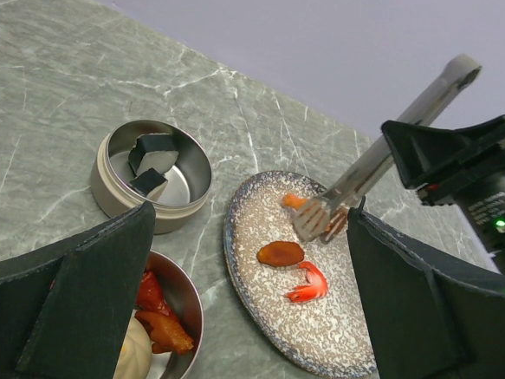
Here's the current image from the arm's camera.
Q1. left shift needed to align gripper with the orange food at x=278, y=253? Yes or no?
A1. No.

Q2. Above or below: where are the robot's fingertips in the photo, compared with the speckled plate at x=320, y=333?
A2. Above.

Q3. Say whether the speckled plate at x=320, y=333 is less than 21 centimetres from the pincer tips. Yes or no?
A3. No.

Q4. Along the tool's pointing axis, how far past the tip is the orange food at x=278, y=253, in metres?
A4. 0.098 metres.

